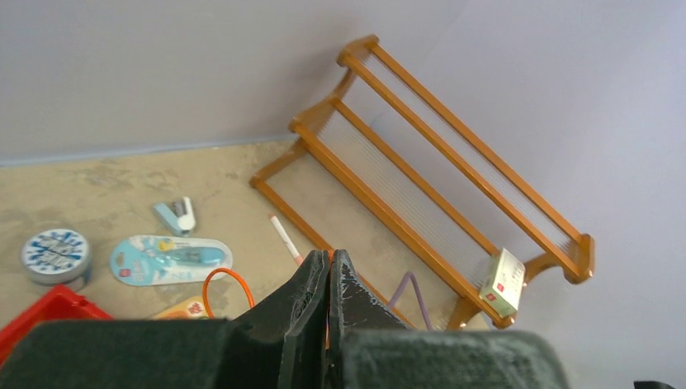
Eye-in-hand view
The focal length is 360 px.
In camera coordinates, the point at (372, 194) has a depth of 24 in.
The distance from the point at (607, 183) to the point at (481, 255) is 10 in.
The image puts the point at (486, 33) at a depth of 28 in.
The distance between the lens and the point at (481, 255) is 26 in.
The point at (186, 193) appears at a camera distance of 24 in.
